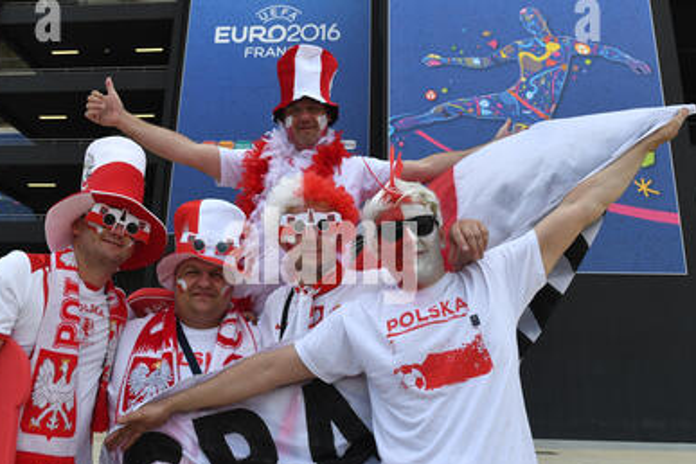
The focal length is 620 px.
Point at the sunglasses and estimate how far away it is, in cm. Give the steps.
Pixel: (119, 222)
Opposite edges: (90, 211), (150, 234)
Size in the image = √((150 − 90)² + (234 − 211)²) = 64 px
True size ≈ 16.3 cm
Distance from the camera = focal length × true size / size in the image = 620 × 16.3 / 64 = 157.9 cm
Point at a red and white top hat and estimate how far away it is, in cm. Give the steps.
Pixel: (110, 191)
Opposite edges: (108, 137), (121, 268)
Size in the image = √((121 − 108)² + (268 − 137)²) = 132 px
True size ≈ 35.2 cm
Distance from the camera = focal length × true size / size in the image = 620 × 35.2 / 132 = 165.3 cm
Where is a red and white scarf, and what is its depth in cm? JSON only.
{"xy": [60, 380], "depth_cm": 147.5}
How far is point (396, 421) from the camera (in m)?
1.39
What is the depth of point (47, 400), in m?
1.46
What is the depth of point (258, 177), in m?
2.06
